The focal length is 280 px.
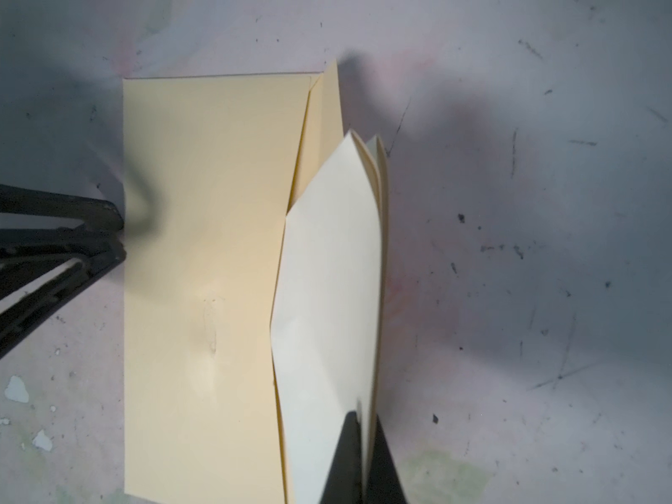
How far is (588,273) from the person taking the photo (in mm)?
106

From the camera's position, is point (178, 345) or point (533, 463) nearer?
point (533, 463)

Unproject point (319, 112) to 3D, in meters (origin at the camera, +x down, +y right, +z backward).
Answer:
(-0.059, -0.007, -0.133)

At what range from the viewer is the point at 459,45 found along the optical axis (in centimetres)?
11.6

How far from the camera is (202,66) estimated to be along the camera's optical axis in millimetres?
150

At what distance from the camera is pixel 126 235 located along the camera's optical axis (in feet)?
0.550

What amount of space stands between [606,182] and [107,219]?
0.763 feet

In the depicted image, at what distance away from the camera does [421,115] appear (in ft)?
0.399

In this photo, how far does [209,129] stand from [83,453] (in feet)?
0.665

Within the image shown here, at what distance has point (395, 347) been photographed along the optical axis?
0.129 metres

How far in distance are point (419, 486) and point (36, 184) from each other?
0.864ft

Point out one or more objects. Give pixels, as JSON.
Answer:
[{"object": "letter", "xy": [327, 284]}]

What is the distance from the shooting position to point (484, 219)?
0.116 m

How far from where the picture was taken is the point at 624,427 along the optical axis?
0.104 meters

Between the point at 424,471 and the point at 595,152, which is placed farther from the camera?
the point at 424,471

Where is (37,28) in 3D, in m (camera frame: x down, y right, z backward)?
(-0.115, -0.164, -0.177)

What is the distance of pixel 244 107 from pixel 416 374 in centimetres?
14.4

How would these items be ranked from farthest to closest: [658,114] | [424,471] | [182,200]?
[182,200], [424,471], [658,114]
